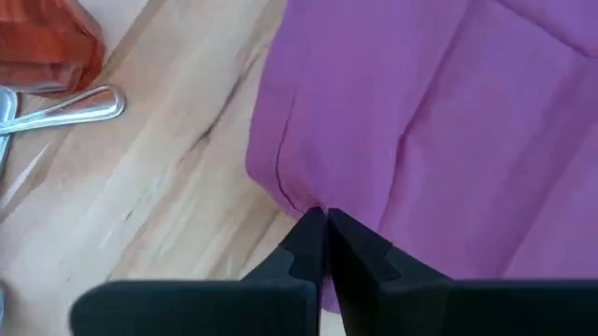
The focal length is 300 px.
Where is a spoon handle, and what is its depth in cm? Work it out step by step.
Pixel: (86, 108)
Endpoints: (15, 132), (123, 96)
Size in the image = √((123 − 15)² + (132 − 96)²) = 114 px
True size ≈ 7.1 cm
Depth = focal length × true size / size in the image = 300 × 7.1 / 114 = 18.7 cm
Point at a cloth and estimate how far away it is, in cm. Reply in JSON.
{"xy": [424, 124], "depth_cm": 19.1}
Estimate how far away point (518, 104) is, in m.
0.195
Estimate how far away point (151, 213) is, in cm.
19.6
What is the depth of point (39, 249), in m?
0.193
